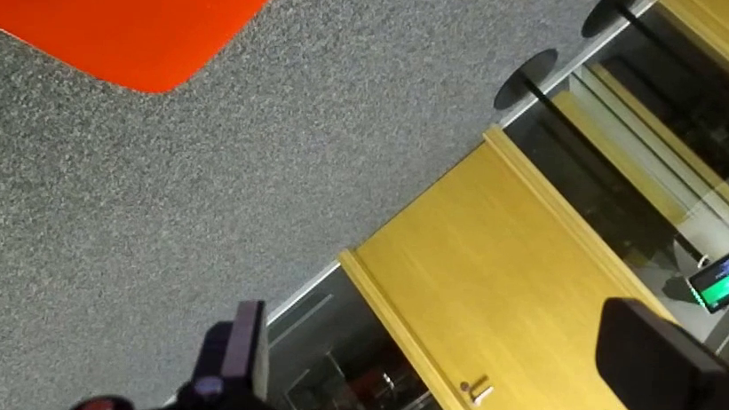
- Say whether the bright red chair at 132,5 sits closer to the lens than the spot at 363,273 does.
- Yes.
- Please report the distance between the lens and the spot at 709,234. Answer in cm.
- About 281.9 cm.
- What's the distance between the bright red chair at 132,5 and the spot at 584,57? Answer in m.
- About 2.735 m.
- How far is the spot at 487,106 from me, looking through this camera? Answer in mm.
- About 2777 mm.
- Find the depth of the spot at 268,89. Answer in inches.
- About 67.3 in.
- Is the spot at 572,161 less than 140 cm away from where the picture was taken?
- No.
